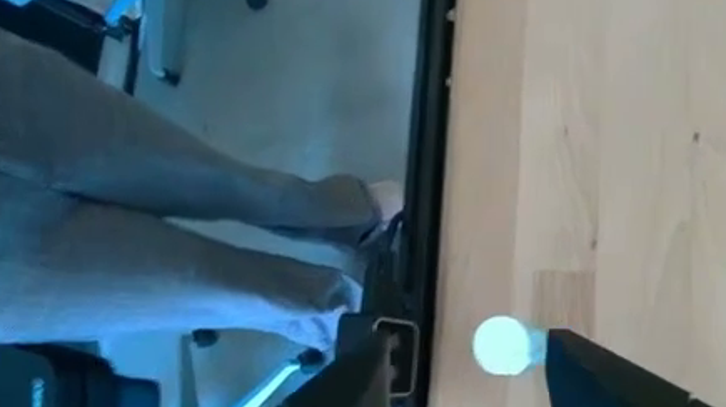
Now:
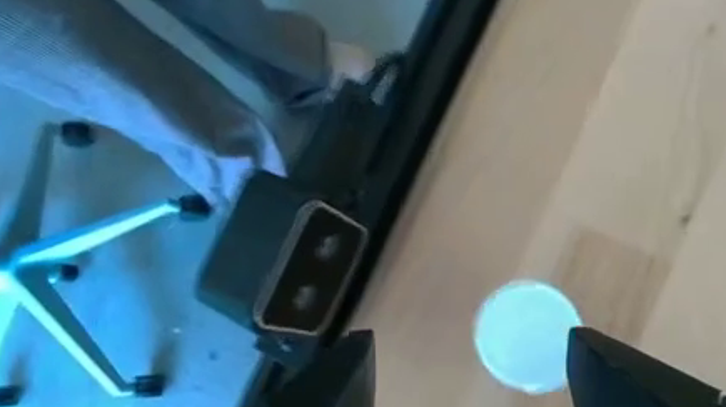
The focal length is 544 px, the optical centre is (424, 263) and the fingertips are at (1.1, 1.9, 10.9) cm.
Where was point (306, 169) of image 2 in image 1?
[370, 303]
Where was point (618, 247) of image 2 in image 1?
[562, 275]
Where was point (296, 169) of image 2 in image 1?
[363, 305]
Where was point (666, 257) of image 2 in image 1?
[590, 271]
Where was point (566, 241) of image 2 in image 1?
[533, 281]
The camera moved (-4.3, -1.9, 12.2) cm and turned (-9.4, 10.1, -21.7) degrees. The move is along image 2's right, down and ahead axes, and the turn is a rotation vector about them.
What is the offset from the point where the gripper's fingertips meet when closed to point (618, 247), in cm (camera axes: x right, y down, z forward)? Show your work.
In image 1: (562, 275)
Lens distortion: small
With the camera's turn undone = (562, 275) rotated by (9.4, -10.1, 21.7) degrees = (468, 220)
Disparity in x = 468 - 618 = -150 px
Pixels from centre = 468 - 424 = 44 px
Depth = (focal length * move right - pixels from centre * move ahead) / disparity = (544 * (-4.3) - 44 * 12.2) / (-150) = (-2339.2 - 536.8) / (-150) = -2876 / (-150) = 19.2 cm
Right of the camera = (x - centre x) * depth / focal length = (618 - 424) * 19.2 / 544 = 6.8 cm
Down from the camera = (y - centre y) * depth / focal length = (247 - 263) * 19.2 / 544 = -0.6 cm
From the fingertips = (right, down, depth) - fingertips = (6.8, -0.6, 19.2) - (1.1, 1.9, 10.9) = (5.7, -2.5, 8.3) cm
Between the fingers? no
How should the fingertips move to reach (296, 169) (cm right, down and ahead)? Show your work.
In image 1: (363, 305)
Lens distortion: small
With the camera's turn undone = (363, 305) rotated by (9.4, -10.1, 21.7) degrees = (270, 172)
Disparity in x = 270 - 296 = -26 px
Pixels from centre = 270 - 424 = -154 px
Depth = (focal length * move right - pixels from centre * move ahead) / disparity = (544 * (-4.3) - (-154) * 12.2) / (-26) = (-2339.2 - (-1878.8)) / (-26) = -460.4 / (-26) = 17.7 cm
Right of the camera = (x - centre x) * depth / focal length = (296 - 424) * 17.7 / 544 = -4.2 cm
Down from the camera = (y - centre y) * depth / focal length = (169 - 263) * 17.7 / 544 = -3.1 cm
From the fingertips = (right, down, depth) - fingertips = (-4.2, -3.1, 17.7) - (1.1, 1.9, 10.9) = (-5.3, -5.0, 6.8) cm
Between the fingers? no
